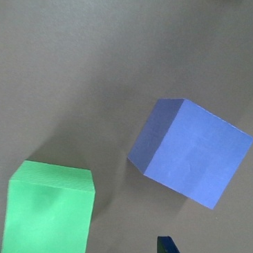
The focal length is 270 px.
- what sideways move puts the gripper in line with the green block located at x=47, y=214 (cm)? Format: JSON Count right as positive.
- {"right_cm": -2.2}
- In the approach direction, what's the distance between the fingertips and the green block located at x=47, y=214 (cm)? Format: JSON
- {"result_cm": 1.8}
